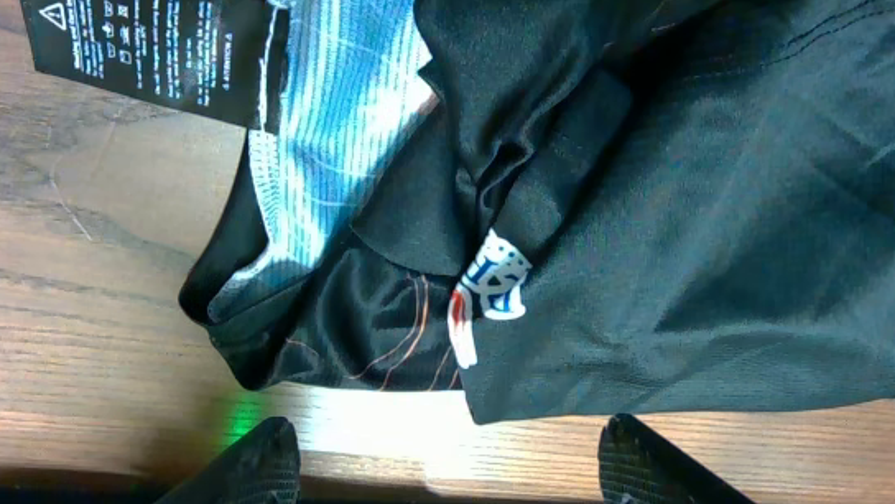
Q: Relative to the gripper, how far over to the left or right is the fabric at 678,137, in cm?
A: The lateral move that lines the hand up with the fabric at 678,137 is 6.0 centimeters to the right.
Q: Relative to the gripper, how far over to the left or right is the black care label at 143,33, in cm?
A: The lateral move that lines the hand up with the black care label at 143,33 is 7.0 centimeters to the left.
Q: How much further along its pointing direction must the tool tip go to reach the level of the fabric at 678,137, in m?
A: The forward offset of the fabric at 678,137 from the gripper's fingertips along the approach axis is 0.068 meters.
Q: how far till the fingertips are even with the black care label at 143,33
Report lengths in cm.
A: The axial distance from the jaws to the black care label at 143,33 is 6.2 centimeters.
